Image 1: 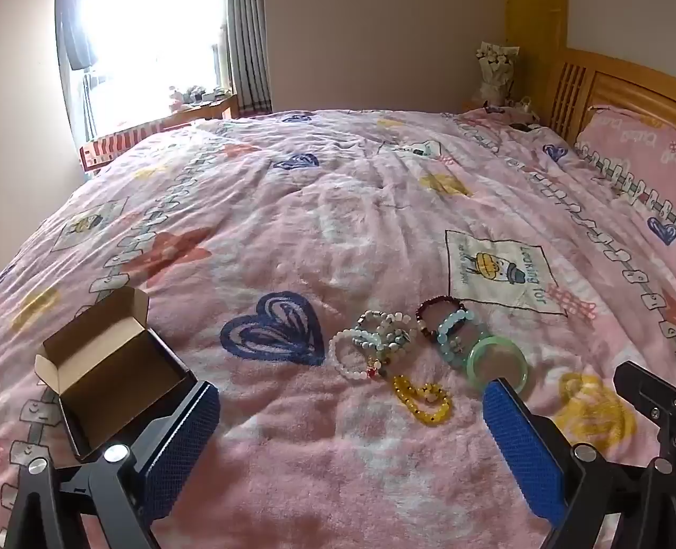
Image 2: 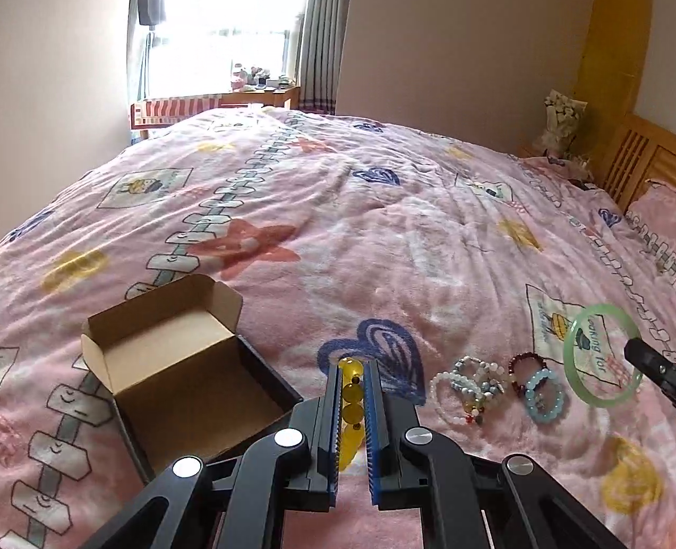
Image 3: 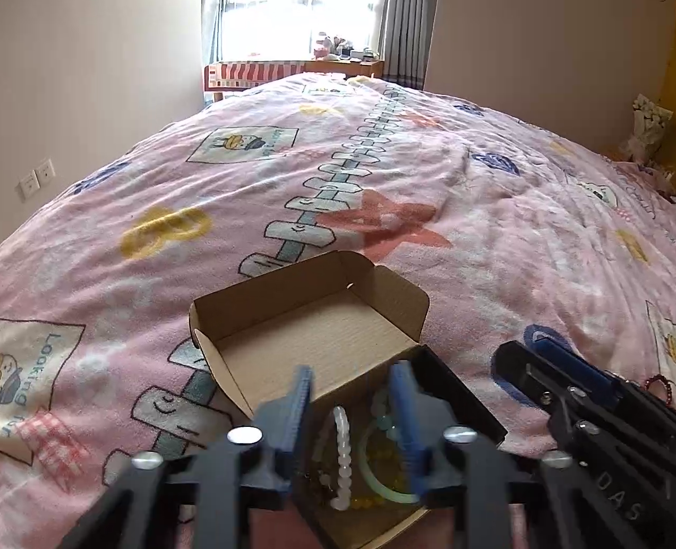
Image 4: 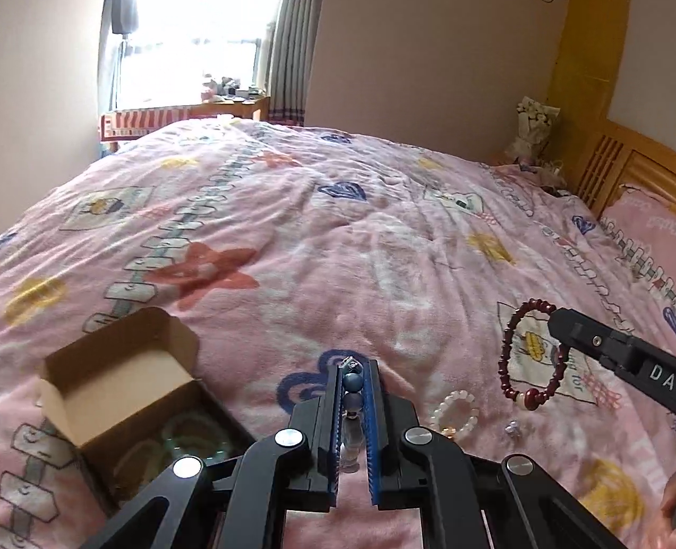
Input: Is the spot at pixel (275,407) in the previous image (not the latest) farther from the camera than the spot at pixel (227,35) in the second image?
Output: Nope.
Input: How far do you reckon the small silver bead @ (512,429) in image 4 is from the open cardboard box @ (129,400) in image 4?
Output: 0.42 metres.
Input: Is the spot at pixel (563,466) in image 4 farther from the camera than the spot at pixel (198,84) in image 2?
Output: Nope.
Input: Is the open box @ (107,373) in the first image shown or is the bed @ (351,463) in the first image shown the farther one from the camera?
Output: The open box.
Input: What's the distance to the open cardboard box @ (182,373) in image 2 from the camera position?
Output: 0.28 metres.
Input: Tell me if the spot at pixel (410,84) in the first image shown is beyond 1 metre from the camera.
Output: Yep.
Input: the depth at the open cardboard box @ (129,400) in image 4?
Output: 0.25 metres.
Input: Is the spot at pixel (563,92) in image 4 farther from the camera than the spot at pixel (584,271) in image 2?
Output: Yep.
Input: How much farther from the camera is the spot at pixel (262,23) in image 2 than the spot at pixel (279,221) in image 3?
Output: 1.64 metres.
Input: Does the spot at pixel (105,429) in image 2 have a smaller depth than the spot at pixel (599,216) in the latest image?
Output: Yep.
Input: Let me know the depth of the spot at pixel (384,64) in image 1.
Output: 1.67 metres.
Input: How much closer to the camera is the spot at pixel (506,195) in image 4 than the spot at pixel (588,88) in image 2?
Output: 0.26 metres.
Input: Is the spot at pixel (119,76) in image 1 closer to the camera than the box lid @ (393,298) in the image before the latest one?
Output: Nope.
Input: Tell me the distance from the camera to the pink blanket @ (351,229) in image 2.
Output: 0.58 metres.
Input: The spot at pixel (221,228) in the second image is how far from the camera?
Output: 0.52 metres.
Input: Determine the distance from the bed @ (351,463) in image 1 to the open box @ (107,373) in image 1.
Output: 0.29 metres.
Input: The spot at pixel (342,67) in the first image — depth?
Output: 1.69 metres.
